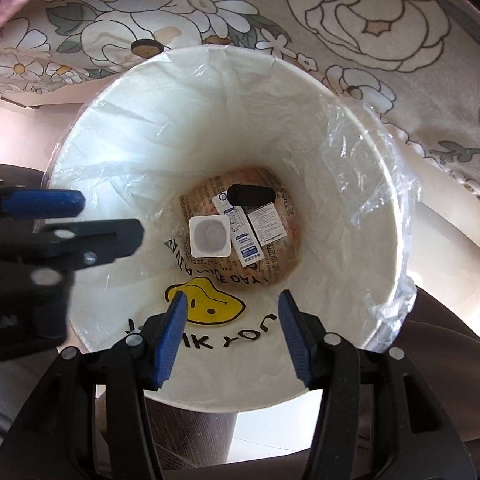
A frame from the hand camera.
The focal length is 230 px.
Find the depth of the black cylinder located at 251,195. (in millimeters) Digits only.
335

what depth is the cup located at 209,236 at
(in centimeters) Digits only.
34.5

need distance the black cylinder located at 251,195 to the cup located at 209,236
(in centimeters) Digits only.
9.0

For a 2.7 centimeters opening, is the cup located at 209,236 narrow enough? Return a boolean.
False

